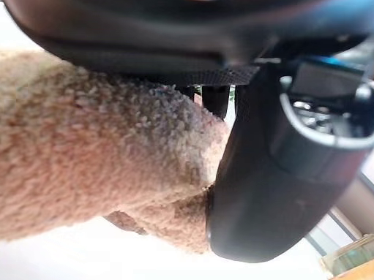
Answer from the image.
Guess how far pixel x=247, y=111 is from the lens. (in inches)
2.5 in
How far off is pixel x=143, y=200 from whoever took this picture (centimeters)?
7.7 cm
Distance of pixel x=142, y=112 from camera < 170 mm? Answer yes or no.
yes
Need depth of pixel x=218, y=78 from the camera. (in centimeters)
7.1 cm
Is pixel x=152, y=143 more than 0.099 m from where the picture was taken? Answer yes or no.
no
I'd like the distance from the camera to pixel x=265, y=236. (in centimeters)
7.5 cm
